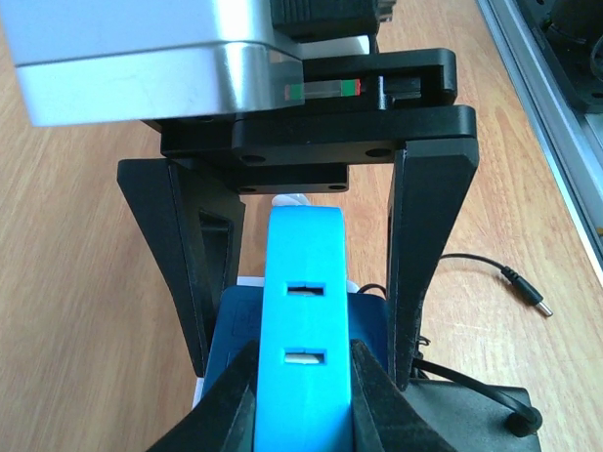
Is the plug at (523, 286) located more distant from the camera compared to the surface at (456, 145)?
yes
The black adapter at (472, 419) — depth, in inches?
5.0 inches
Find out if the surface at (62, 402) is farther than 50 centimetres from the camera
no
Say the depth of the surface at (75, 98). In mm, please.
61 millimetres
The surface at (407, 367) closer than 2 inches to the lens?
no
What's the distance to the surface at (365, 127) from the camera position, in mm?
100 millimetres
